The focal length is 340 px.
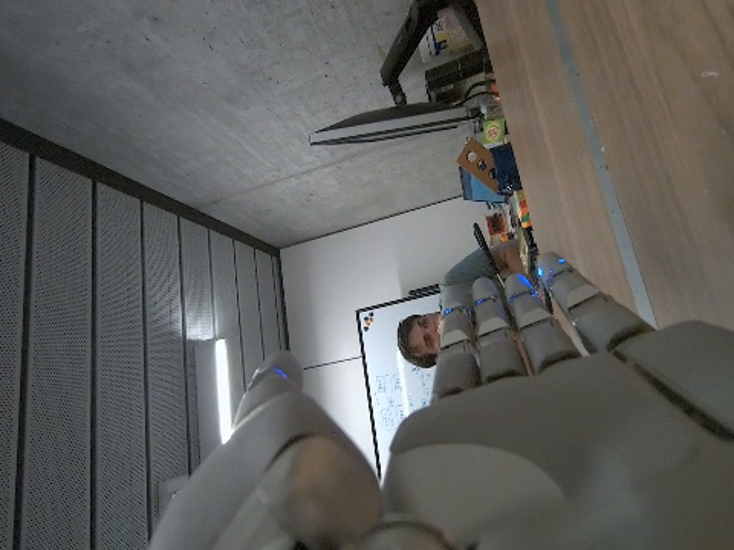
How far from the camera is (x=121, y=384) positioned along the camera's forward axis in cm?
150.9

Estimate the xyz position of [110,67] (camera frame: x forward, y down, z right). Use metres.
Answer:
(1.238, -0.605, -0.803)

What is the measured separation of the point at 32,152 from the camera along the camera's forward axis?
1454mm

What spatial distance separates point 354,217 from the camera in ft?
8.014

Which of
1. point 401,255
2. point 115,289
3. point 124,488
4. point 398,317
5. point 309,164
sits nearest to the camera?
point 124,488

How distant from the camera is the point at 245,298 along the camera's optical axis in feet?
7.541

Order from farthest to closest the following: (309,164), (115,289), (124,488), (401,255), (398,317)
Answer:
1. (401,255)
2. (398,317)
3. (309,164)
4. (115,289)
5. (124,488)

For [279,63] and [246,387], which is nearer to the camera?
[279,63]

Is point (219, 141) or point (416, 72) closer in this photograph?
point (416, 72)

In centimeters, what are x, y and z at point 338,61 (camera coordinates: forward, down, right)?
(126.9, -69.6, -8.9)

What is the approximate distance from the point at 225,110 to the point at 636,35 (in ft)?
5.029

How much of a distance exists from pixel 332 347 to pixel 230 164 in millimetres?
1268

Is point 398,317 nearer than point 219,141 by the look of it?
No

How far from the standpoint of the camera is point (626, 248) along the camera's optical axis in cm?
19.4

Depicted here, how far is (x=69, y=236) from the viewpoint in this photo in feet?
4.870

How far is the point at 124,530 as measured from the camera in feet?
4.520

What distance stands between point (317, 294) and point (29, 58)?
1700mm

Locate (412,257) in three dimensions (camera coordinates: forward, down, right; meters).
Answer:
(2.403, -0.111, 0.336)

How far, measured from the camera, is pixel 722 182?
0.111m

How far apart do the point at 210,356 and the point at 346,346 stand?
0.886 m

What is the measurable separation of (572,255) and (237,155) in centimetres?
166.8

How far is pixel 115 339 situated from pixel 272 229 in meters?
1.140

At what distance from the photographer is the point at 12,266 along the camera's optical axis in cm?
130.0
